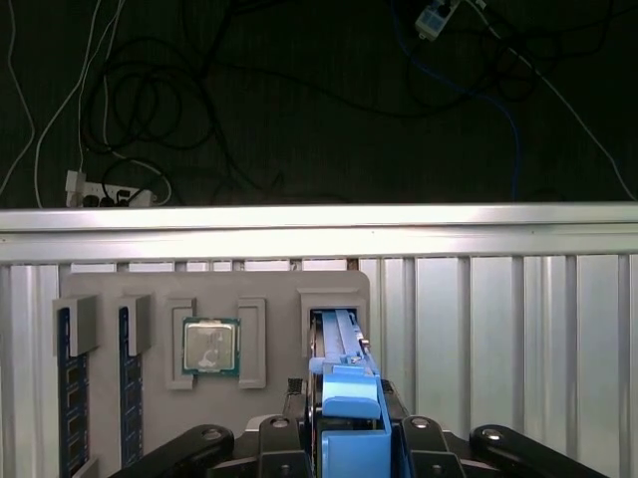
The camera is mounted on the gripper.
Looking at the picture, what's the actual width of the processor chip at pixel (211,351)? about 3.4 cm
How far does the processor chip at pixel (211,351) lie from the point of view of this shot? about 25.5 cm
